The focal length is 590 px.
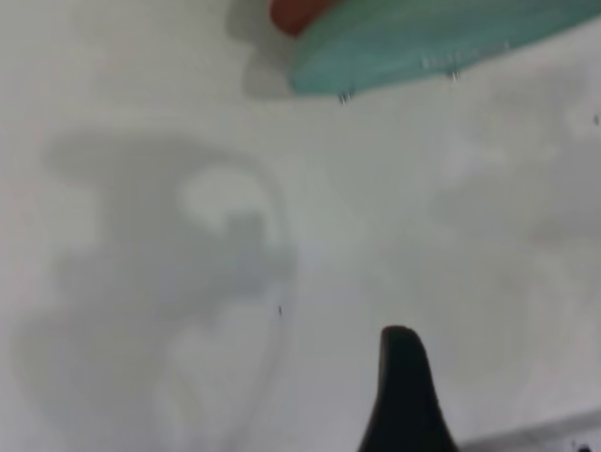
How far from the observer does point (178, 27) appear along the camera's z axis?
40.2 cm

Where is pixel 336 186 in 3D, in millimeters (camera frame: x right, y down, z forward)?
(26, -29, 431)

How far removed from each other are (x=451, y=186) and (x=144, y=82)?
23.4 centimetres

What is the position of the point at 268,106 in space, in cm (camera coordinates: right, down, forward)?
(-2.2, -8.4, 41.8)

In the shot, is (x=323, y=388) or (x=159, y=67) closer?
(x=159, y=67)

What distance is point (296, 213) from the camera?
427mm

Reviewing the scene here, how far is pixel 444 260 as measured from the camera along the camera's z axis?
0.452 m

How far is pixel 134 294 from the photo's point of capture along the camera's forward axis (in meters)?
0.409

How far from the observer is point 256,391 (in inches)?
16.95

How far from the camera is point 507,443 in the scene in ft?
1.558

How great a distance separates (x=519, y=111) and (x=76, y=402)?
38.5cm

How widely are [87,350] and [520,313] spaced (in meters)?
0.325

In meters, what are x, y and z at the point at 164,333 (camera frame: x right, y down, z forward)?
(-0.095, 0.076, 0.415)

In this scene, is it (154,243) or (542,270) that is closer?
(154,243)

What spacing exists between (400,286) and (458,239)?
5.8 cm

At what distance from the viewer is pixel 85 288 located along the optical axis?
402mm

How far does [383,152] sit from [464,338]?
0.520 feet

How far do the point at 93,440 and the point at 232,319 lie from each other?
0.125 m

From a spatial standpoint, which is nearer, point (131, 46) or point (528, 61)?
point (131, 46)

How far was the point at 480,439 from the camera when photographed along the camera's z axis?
46.9 centimetres

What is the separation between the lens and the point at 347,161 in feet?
1.417
